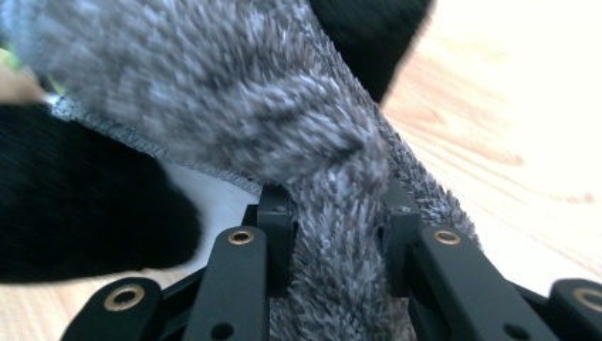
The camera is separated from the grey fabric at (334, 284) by 7.4 cm.
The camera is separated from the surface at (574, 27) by 19.3 cm.
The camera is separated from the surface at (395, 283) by 7.5 cm.
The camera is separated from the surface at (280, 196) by 8.1 cm.
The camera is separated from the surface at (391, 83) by 10.1 cm.
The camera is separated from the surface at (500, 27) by 20.4 cm.
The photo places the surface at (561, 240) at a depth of 14.4 cm.
